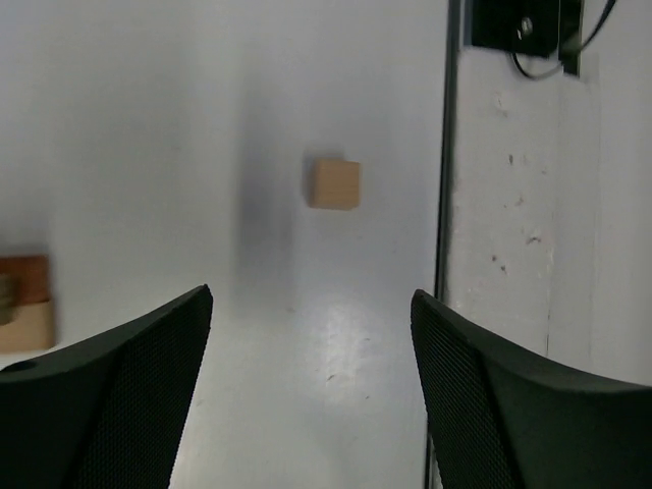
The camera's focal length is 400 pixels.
range offset the black arm mount seen at x=520, y=25 behind pixel x=44, y=139 = 0.048 meters
pixel x=234, y=166 depth from viewpoint = 0.273 meters
measured depth of pixel x=519, y=65 = 0.304 meters
pixel x=623, y=327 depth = 0.336 meters
pixel x=387, y=243 camera distance = 0.292 meters
pixel x=321, y=103 observed depth = 0.283 meters
pixel x=588, y=295 range from camera = 0.328 meters
